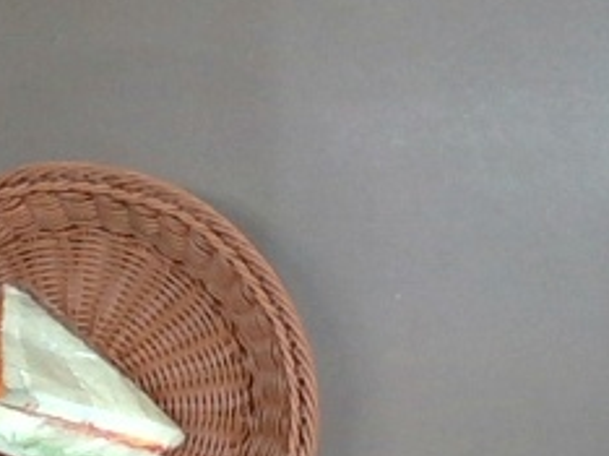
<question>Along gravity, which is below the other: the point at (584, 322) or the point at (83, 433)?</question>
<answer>The point at (584, 322)</answer>
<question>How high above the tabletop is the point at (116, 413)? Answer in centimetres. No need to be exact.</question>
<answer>8 cm</answer>
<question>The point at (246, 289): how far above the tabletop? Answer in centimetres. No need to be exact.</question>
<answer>5 cm</answer>
